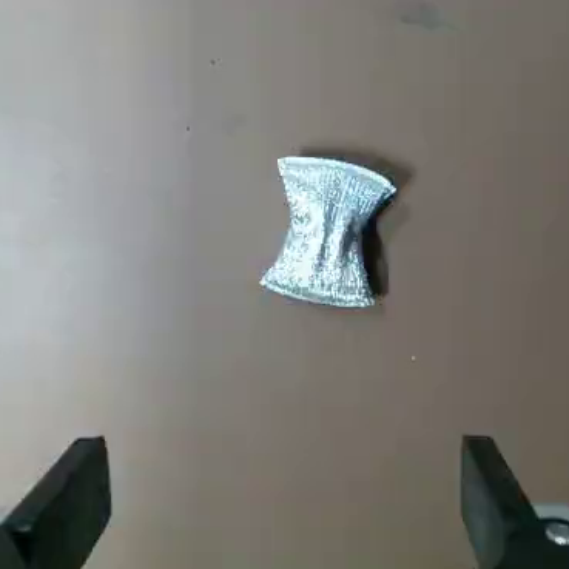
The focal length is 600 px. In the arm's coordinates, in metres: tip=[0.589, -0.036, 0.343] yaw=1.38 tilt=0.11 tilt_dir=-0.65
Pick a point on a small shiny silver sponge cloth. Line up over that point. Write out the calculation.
Small shiny silver sponge cloth: pixel (332, 196)
Spot straight below the gripper: (332, 216)
Offset right in the picture ≈ 0.000 m
Offset up in the picture ≈ 0.016 m
Picture right, in the arm's axes = (cos(yaw), sin(yaw)) = (cos(1.38), sin(1.38)) = (0.190, 0.982)
Picture up, in the arm's axes = (-sin(yaw), cos(yaw)) = (-0.982, 0.190)
Move = offset right × picture right + offset up × picture up = 0.000 × (0.190, 0.982) + 0.016 × (-0.982, 0.190) = (-0.016, 0.003) m
Target = tip + move = (0.589, -0.036) + (-0.016, 0.003) = (0.573, -0.033) m
Distance to move = √((-0.016)² + 0.003²) = 0.016 m
Already lined up (within 0.02 m)? 0.016 < 0.02, so yes
